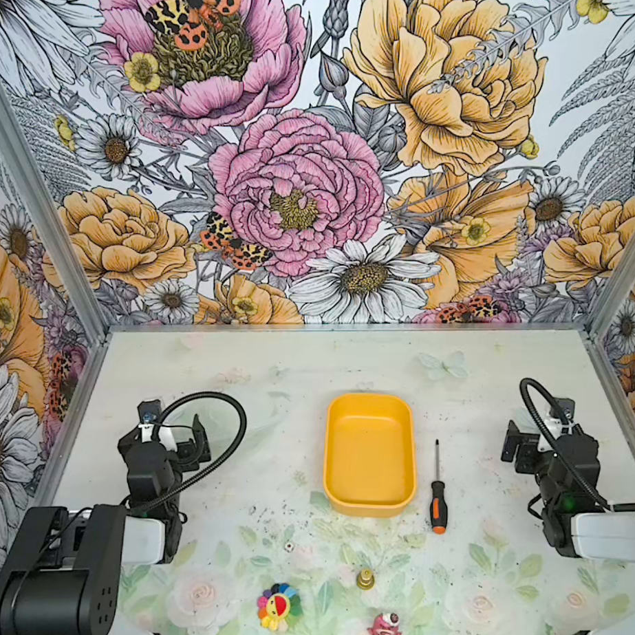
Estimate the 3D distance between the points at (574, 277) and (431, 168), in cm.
44.7
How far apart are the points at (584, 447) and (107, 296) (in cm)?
102.8
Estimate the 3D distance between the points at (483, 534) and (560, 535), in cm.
21.8
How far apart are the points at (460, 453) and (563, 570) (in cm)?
26.9
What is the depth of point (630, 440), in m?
1.064
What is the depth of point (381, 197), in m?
1.028
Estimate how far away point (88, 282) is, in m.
1.172
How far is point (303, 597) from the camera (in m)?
0.845
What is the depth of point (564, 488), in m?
0.749
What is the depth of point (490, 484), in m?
0.982
